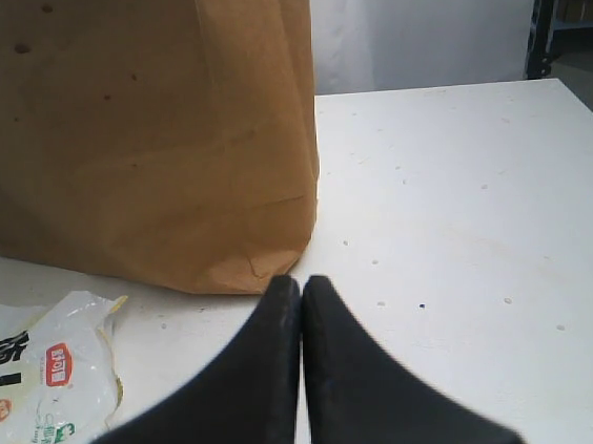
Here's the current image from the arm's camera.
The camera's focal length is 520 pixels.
point-to-point distance the point at (544, 226)–the paper bag at (137, 115) ... 13.1 inches
point-to-point distance the point at (159, 147)–the point at (373, 405) ... 10.9 inches
point-to-point distance the point at (330, 312)–the point at (243, 398) ... 1.3 inches
point-to-point distance the point at (517, 25)–the point at (143, 257) ... 29.1 inches
depth to the paper bag at (137, 115) ... 11.8 inches
the point at (159, 147) distance from lens ... 12.5 inches
depth of the point at (544, 226) ... 17.0 inches
